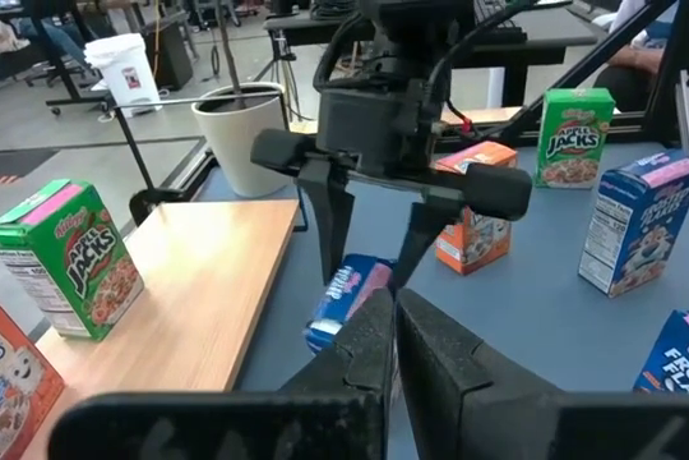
- Which border of the image, left or right, is nearer to the white pot at pixel (231, 128)?
a. left
b. right
- a.
- Is the orange cereal box at pixel (1, 381) closer to the left or right edge of the photo?
a. left
b. right
- a.
